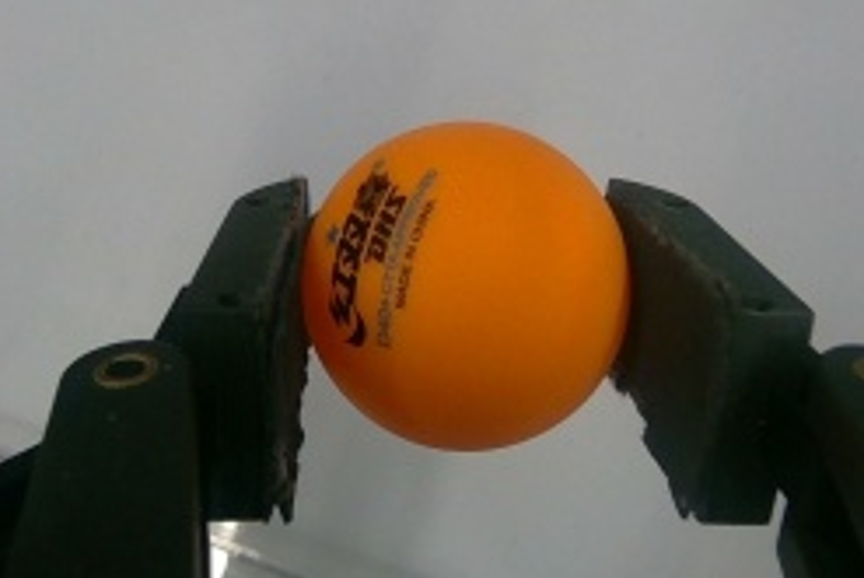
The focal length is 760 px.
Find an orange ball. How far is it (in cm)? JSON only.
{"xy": [466, 264], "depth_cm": 7.1}
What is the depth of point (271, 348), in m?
0.069
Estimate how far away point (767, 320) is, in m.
0.062
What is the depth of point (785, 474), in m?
0.067
